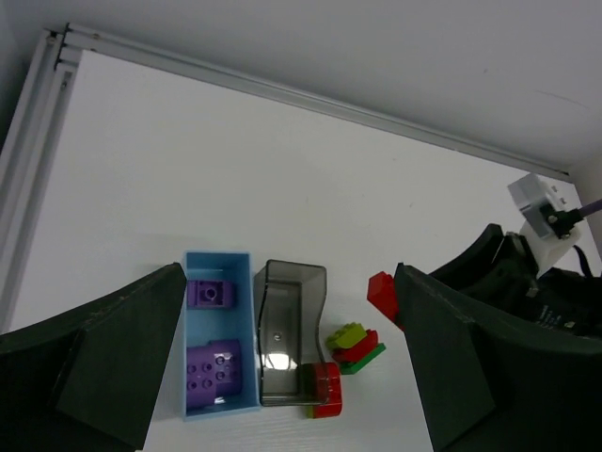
**Question:** Is the light blue bin at (218, 261) located more distant from the camera compared to the metal rail at (283, 89)?
Options: Yes | No
**Answer:** No

**Question:** Is pixel (396, 172) located more distant from the camera compared to pixel (278, 24)?
Options: No | Yes
**Answer:** Yes

**Question:** Is pixel (198, 230) located more distant from the camera compared to pixel (463, 396)?
Options: No | Yes
**Answer:** Yes

**Question:** Is pixel (119, 342) located more distant from the camera compared to pixel (228, 225)?
Options: No | Yes
**Answer:** No

**Question:** Estimate the distance from the camera to pixel (95, 82).
Options: 30.5 cm | 82.6 cm | 135.8 cm | 50.2 cm
**Answer:** 50.2 cm

**Question:** Kindly provide the distance between pixel (463, 396) and the metal rail at (283, 89).
Options: 25.3 cm | 63.8 cm | 101.3 cm | 40.1 cm
**Answer:** 63.8 cm

**Question:** The light blue bin at (218, 261) and pixel (198, 230): distance?
Options: 2.1 cm | 3.9 cm | 1.1 cm | 7.1 cm
**Answer:** 7.1 cm

